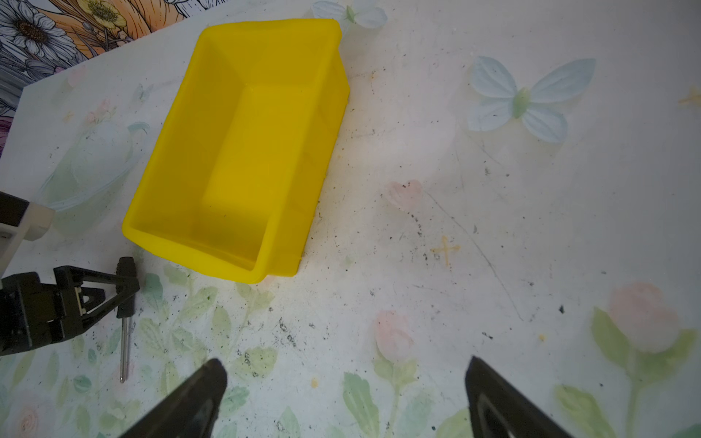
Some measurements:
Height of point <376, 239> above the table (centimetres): 0.0
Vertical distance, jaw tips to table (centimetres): 14.6
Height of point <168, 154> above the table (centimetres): 6.6
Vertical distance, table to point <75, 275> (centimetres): 8.1
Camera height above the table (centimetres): 24.5
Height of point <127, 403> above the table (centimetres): 0.0
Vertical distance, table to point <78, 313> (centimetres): 7.6
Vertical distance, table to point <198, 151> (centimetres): 3.5
